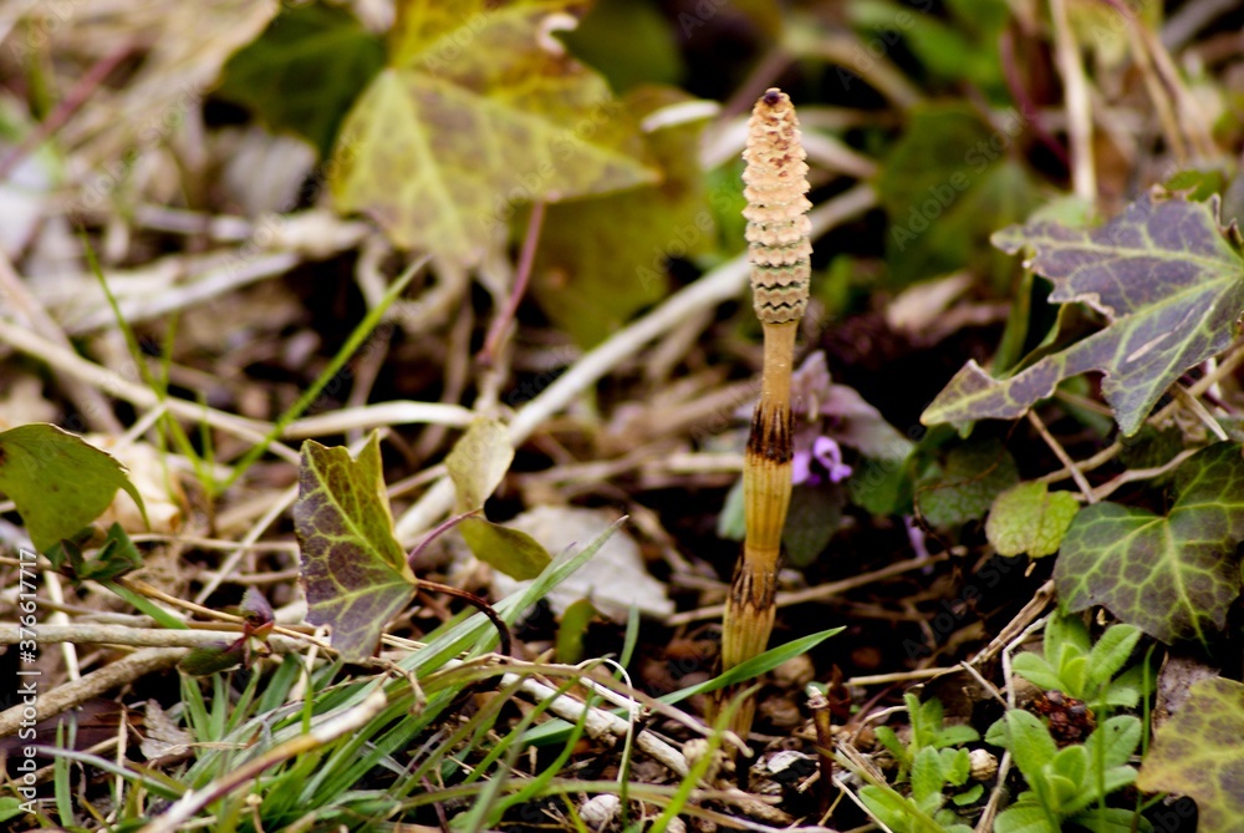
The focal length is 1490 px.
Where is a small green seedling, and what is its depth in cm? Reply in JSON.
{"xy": [1085, 664], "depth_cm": 33.4}
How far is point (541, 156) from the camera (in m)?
0.48
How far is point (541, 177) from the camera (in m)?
0.48
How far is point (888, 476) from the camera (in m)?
0.40
